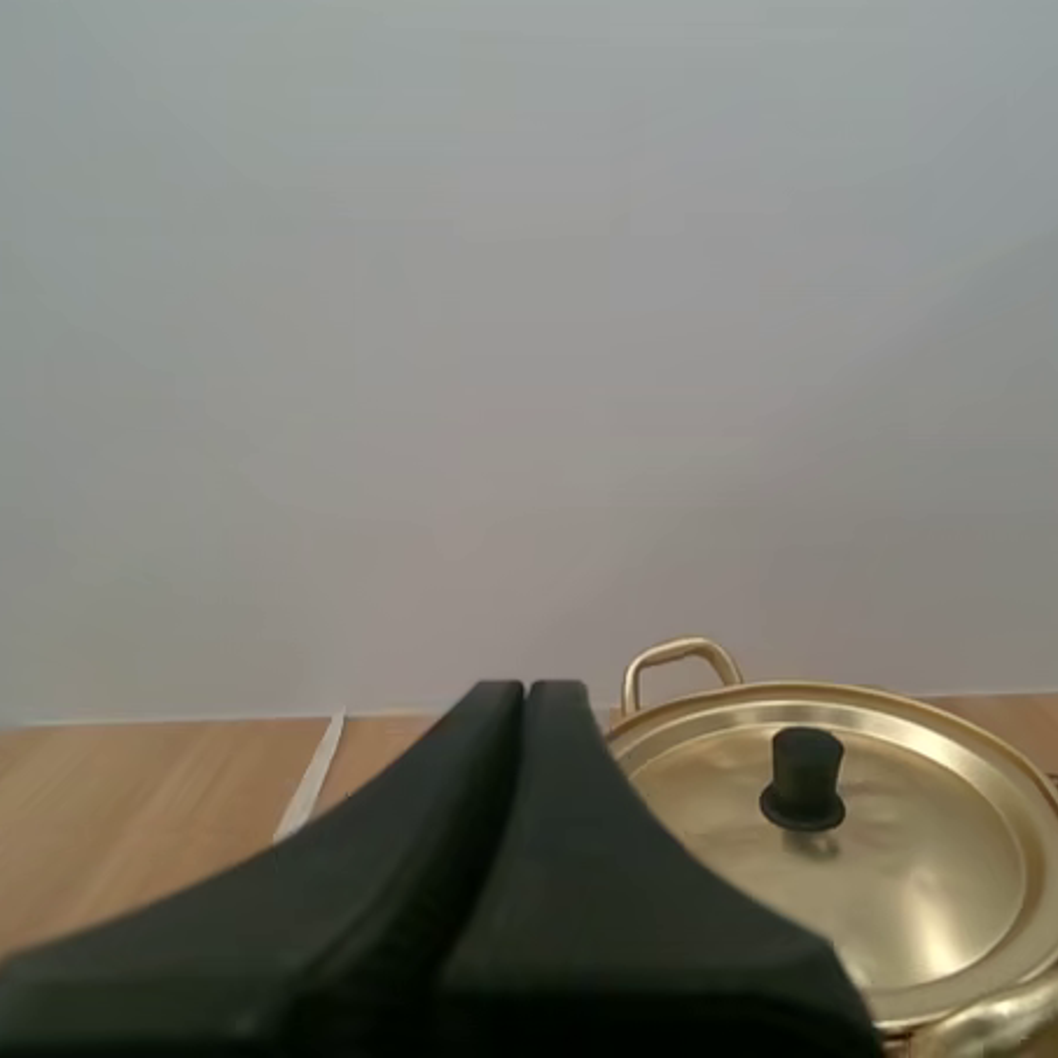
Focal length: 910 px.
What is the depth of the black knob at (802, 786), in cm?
28.3
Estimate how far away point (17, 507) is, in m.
0.47
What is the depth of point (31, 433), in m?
0.46
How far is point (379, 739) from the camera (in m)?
0.49
